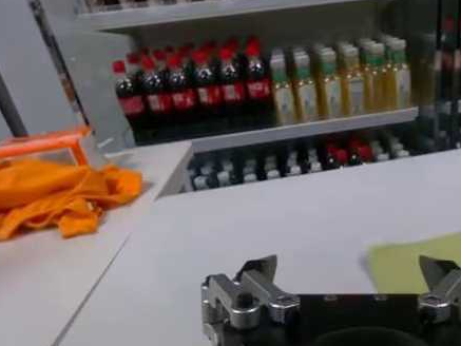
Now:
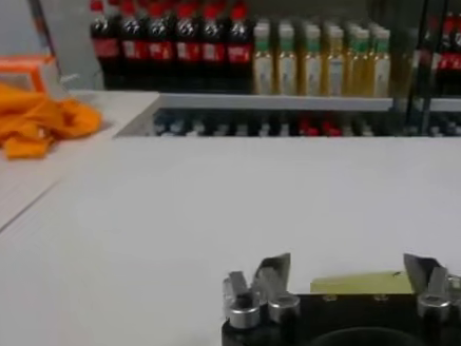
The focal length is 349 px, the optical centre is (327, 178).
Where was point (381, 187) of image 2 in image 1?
[440, 213]
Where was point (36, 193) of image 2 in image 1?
[96, 272]
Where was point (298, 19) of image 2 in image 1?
[310, 44]
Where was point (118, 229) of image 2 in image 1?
[184, 302]
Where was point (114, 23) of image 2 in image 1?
[136, 80]
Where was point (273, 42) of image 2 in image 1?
[290, 72]
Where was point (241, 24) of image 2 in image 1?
[256, 60]
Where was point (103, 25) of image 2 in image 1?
[127, 84]
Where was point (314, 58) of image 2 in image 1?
[333, 80]
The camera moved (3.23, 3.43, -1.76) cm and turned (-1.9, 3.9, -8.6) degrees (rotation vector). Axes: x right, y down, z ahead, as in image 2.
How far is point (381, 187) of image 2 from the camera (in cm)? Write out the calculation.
Same point in image 1: (440, 213)
Lens distortion: small
Corrected for the turn = (440, 213) rotated by (1.9, -3.9, 8.6) degrees = (409, 215)
Disparity in x = 409 - 381 = 28 px
Pixels from centre = 409 - 327 = 82 px
Depth = (focal length * move right - pixels from centre * move ahead) / disparity = (349 * 3.23 - 82 * (-1.76)) / 28 = (1127.27 - (-144.32)) / 28 = 1271.59 / 28 = 45.4 cm
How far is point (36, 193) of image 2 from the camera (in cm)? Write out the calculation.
Same point in image 1: (96, 272)
Lens distortion: small
Corrected for the turn = (96, 272) rotated by (1.9, -3.9, 8.6) degrees = (51, 225)
Disparity in y = 225 - 193 = 32 px
Pixels from centre = 225 - 178 = 47 px
Depth = (focal length * move down - pixels from centre * move ahead) / disparity = (349 * 3.43 - 47 * (-1.76)) / 32 = (1197.07 - (-82.72)) / 32 = 1279.79 / 32 = 40.0 cm
